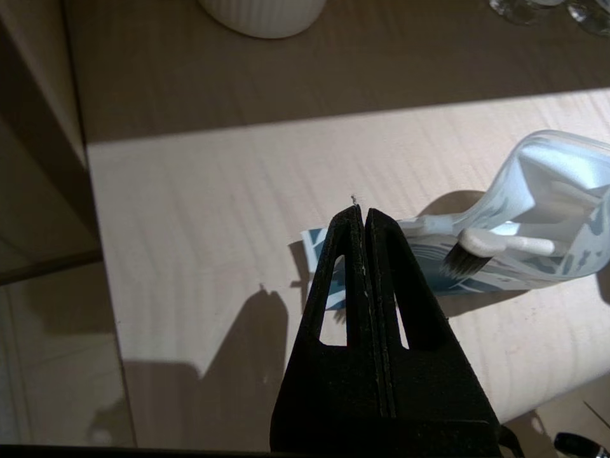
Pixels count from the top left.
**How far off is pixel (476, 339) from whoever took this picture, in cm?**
It's about 23.4 centimetres away.

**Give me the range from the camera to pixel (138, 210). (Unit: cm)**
Pixel (138, 210) sits about 21.4 centimetres away.

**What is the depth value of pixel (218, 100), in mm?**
Its depth is about 244 millimetres.

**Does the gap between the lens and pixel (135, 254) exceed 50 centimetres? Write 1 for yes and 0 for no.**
0

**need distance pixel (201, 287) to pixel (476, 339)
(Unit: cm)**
I'd say 15.7 centimetres.

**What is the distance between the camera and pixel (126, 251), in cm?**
Somewhere near 20.6 centimetres.

